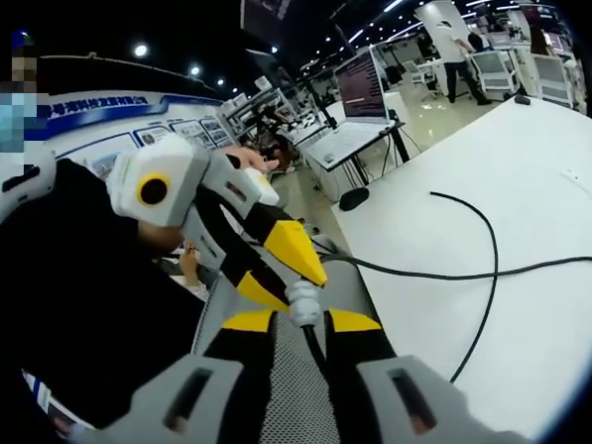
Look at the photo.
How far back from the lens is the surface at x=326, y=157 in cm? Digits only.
60.9
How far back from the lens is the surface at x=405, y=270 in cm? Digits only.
34.0
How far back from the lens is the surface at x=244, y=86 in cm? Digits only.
407.2
